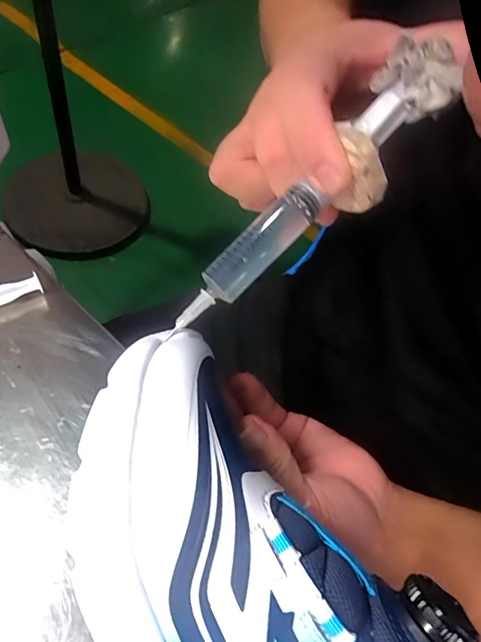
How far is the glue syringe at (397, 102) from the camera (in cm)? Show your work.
Edge pixels: (174, 325), (451, 48)
True size ≈ 15.3 cm
Size in the image = √((451 − 174)² + (325 − 48)²) = 392 px
Focal length ≈ 440 px
Distance = focal length × true size / size in the image = 440 × 15.3 / 392 = 17.2 cm
